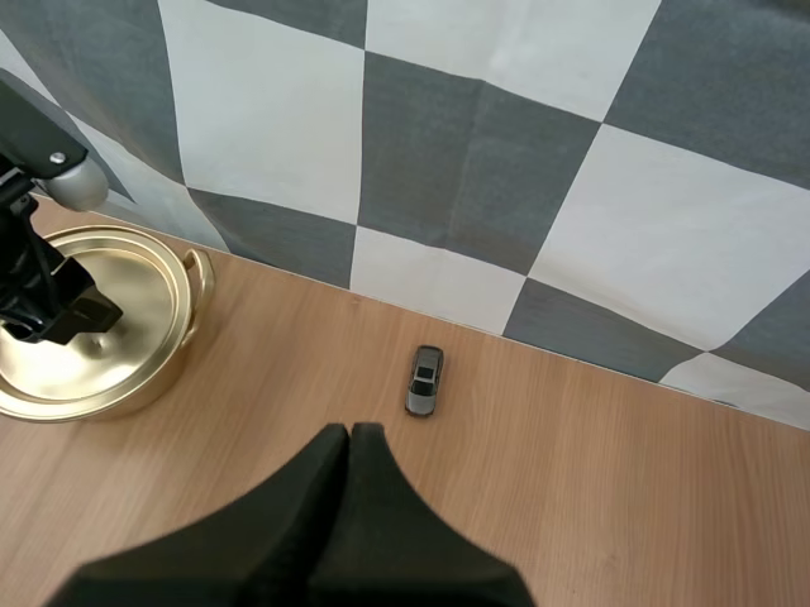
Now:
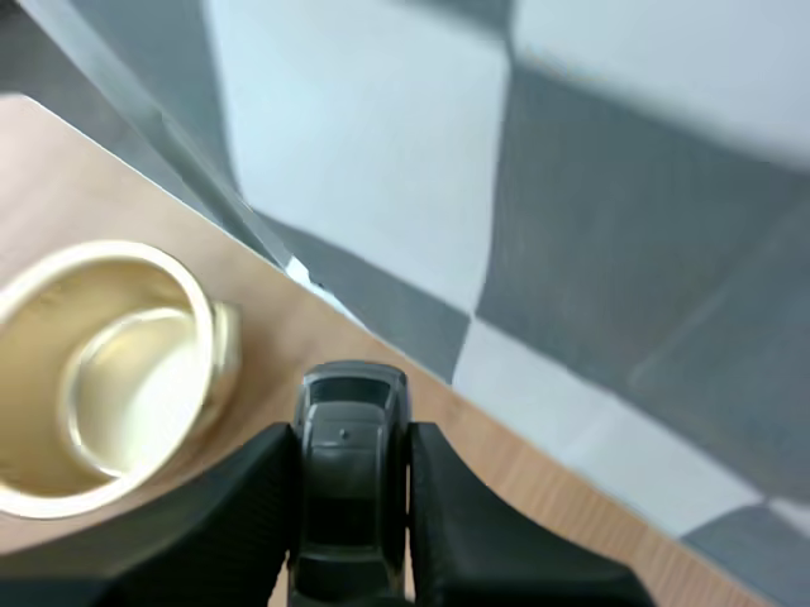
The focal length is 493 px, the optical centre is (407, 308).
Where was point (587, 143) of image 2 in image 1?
[403, 86]
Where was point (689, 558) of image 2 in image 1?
[509, 342]
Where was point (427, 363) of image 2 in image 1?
[331, 278]
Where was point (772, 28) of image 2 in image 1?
[449, 34]
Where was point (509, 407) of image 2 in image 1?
[390, 287]
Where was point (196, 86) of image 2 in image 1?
[149, 105]
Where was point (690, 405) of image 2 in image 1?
[477, 222]
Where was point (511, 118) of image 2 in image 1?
[370, 82]
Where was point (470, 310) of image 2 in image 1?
[354, 222]
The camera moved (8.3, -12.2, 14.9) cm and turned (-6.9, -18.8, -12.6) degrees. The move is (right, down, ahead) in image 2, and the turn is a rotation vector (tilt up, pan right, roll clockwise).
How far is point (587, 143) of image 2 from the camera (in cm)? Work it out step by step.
Match in image 1: (403, 86)
Lens distortion: small
Corrected for the turn = (403, 86) rotated by (6.9, 18.8, 12.6) degrees = (639, 15)
Disparity in y = 15 - 143 = -128 px
Pixels from centre = 15 - 308 = -293 px
Depth = (focal length * move down - pixels from centre * move ahead) / disparity = (493 * (-12.2) - (-293) * 14.9) / (-128) = (-6014.6 - (-4365.7)) / (-128) = -1648.9 / (-128) = 12.9 cm
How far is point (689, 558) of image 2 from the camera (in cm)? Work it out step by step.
Match in image 1: (509, 342)
Lens distortion: small
Corrected for the turn = (509, 342) rotated by (6.9, 18.8, 12.6) degrees = (690, 327)
Disparity in y = 327 - 558 = -231 px
Pixels from centre = 327 - 308 = 19 px
Depth = (focal length * move down - pixels from centre * move ahead) / disparity = (493 * (-12.2) - 19 * 14.9) / (-231) = (-6014.6 - 283.1) / (-231) = -6297.7 / (-231) = 27.3 cm
